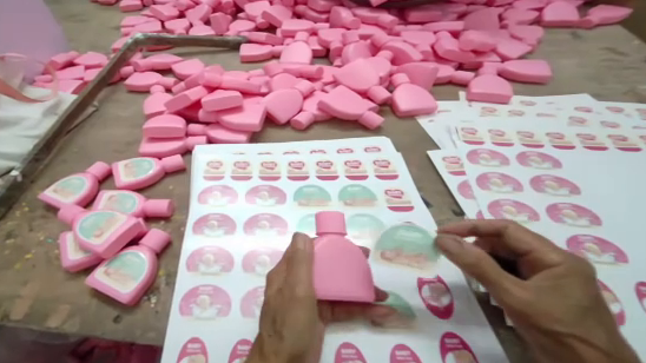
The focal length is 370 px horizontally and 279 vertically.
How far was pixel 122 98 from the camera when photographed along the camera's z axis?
541 mm

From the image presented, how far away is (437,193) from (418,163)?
58 millimetres

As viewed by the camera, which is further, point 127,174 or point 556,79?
point 556,79

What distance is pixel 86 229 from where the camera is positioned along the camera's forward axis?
32.9cm

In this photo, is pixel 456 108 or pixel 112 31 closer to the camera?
pixel 456 108

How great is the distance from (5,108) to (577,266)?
2.173 feet

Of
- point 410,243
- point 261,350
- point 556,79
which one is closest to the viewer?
point 261,350

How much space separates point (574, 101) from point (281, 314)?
57.8 centimetres

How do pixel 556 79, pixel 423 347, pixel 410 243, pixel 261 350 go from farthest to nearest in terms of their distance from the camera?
pixel 556 79, pixel 423 347, pixel 410 243, pixel 261 350

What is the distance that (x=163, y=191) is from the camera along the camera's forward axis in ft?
1.401

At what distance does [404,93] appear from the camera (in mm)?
554

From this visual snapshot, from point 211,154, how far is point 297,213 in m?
0.148

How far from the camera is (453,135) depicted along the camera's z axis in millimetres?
525

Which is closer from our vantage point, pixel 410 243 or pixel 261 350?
pixel 261 350

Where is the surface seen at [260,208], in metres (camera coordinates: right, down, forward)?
(-0.068, 0.039, 0.398)

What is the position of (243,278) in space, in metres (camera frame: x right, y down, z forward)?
(-0.074, 0.118, 0.347)

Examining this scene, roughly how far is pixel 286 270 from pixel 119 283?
0.543 ft

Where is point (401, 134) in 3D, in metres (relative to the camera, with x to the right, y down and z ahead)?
(0.102, -0.087, 0.533)

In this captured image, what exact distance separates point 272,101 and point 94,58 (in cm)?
41.5

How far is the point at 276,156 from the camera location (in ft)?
1.489

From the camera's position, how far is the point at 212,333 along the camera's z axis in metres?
0.313

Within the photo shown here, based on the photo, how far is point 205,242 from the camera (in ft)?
1.194

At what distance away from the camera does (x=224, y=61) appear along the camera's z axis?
0.660 meters
